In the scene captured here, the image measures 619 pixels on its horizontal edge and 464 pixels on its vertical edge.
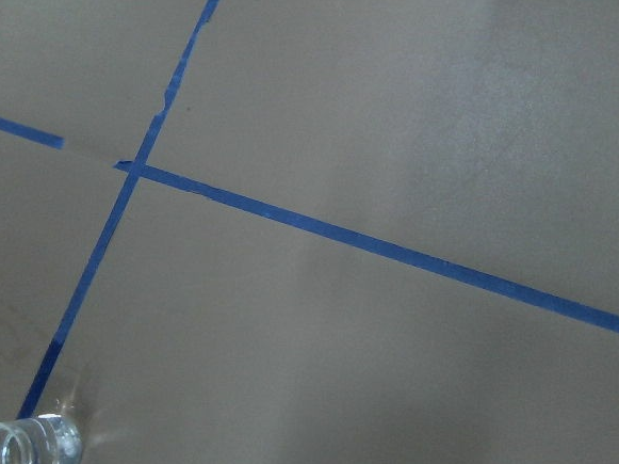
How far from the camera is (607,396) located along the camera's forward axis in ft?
0.946

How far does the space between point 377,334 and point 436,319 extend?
3.9cm

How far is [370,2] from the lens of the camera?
379mm

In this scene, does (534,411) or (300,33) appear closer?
(534,411)

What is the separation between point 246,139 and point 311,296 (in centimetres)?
12.8

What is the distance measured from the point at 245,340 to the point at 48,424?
0.136 metres

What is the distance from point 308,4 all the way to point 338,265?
0.209m

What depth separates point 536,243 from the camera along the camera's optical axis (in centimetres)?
31.6

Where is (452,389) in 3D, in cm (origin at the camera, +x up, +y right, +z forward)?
(-9.9, 8.9, 30.5)

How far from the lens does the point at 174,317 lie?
0.349 m

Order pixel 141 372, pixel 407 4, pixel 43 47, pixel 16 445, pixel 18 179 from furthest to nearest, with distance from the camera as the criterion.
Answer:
pixel 43 47
pixel 18 179
pixel 407 4
pixel 141 372
pixel 16 445

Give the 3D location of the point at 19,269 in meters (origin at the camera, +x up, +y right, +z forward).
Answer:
(-0.029, -0.221, 0.381)

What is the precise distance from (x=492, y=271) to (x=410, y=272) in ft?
0.172

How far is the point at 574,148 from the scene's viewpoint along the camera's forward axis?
32.6cm

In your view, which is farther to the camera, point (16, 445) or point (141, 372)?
point (141, 372)

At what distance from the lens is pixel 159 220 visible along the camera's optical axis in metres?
0.369

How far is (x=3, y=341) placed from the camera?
0.369 m

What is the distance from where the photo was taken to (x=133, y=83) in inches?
15.81

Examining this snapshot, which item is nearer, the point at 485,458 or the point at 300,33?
the point at 485,458

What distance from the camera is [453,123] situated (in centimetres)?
34.5

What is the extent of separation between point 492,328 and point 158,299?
0.229 meters

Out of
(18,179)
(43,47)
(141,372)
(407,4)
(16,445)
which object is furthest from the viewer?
(43,47)

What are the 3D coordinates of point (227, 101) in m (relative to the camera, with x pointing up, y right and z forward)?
(0.100, -0.063, 0.382)
